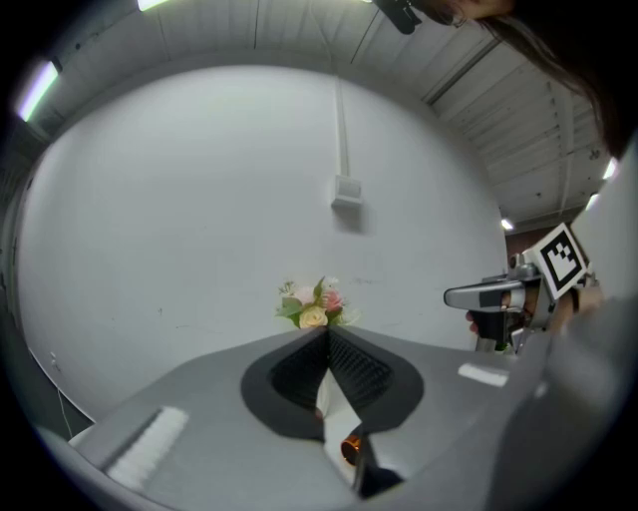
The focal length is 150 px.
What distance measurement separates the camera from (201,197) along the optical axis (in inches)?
13.22

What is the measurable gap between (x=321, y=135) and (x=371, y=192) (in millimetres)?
274

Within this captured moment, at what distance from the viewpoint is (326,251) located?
0.41 m

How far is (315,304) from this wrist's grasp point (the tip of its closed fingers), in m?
0.11

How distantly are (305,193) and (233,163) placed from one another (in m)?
0.24

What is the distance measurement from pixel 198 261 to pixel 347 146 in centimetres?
60.0

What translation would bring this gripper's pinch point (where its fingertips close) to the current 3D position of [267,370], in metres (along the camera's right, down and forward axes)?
(-0.028, -0.008, -0.062)

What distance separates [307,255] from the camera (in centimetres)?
39.5

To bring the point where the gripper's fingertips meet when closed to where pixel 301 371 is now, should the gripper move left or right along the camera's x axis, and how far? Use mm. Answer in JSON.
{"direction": "left", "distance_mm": 18}

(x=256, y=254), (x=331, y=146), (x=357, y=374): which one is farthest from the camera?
(x=331, y=146)

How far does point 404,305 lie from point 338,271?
272 millimetres

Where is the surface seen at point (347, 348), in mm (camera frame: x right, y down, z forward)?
(15, 53, 76)

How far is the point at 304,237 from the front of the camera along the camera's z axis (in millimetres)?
399

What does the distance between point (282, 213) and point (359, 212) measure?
0.23 metres

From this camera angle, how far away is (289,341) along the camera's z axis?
0.08m

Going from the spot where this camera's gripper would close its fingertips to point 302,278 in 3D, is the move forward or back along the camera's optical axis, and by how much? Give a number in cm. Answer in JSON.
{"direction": "forward", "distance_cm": 27.4}

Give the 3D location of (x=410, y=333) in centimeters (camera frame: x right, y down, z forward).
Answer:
(32.3, 28.7, 45.6)

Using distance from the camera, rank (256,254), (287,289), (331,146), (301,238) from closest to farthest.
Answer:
(287,289) → (256,254) → (301,238) → (331,146)

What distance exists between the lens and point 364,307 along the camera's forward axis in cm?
42.0

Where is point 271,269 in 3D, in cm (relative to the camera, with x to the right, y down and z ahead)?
(-12.2, 4.0, 36.6)

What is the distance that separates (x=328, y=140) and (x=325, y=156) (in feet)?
0.27

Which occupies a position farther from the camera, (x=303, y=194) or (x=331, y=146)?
(x=331, y=146)

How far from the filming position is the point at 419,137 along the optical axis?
618mm

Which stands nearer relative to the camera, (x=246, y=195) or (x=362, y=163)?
(x=246, y=195)

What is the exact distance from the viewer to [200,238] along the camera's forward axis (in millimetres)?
327

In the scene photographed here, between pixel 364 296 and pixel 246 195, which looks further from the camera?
pixel 364 296

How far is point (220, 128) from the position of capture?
1.199 feet
